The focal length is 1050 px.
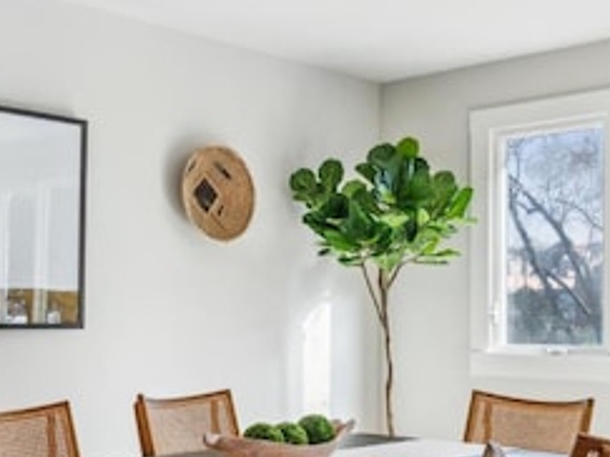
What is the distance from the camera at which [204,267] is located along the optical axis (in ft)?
15.9

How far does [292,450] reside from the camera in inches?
104

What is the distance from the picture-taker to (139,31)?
4.60 metres

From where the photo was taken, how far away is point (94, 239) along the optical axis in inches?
170

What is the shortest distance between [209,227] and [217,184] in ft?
0.67

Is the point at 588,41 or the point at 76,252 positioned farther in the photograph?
the point at 588,41

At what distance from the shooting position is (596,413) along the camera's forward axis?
5020 mm

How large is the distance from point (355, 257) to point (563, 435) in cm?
170

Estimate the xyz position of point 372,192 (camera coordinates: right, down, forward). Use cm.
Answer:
(30, -16, 498)

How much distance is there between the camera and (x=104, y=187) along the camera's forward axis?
14.4 feet

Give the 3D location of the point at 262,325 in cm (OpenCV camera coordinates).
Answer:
(-21, 47, 512)

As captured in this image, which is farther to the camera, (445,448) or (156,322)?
(156,322)

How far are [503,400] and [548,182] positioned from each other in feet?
6.16

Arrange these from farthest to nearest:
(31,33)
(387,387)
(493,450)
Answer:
(387,387)
(31,33)
(493,450)

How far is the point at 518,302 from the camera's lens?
212 inches

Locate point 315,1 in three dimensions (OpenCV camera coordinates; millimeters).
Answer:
(29, -916, 4406)

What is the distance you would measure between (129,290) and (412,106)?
209 centimetres

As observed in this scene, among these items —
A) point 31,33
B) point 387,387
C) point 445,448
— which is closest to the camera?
point 445,448

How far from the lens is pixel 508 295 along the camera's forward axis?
5.42 m

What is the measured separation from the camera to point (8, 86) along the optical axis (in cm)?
405

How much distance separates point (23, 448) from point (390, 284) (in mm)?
2743

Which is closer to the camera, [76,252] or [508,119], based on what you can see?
[76,252]

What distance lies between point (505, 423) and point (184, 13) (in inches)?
84.7
